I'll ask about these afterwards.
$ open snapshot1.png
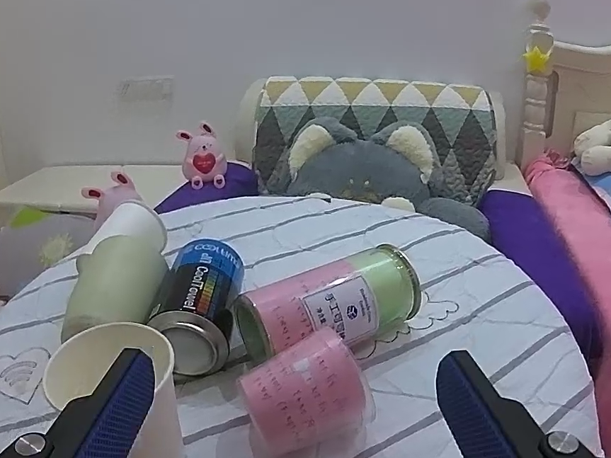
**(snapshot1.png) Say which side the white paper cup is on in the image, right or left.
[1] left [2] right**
1

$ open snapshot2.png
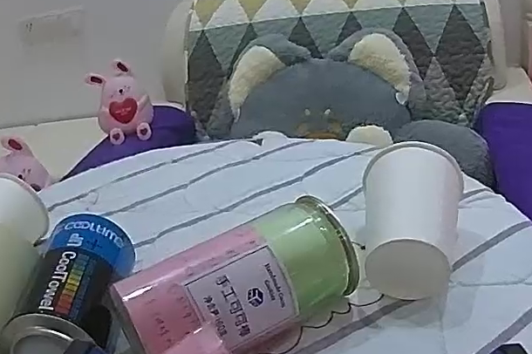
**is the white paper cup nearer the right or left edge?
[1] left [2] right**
2

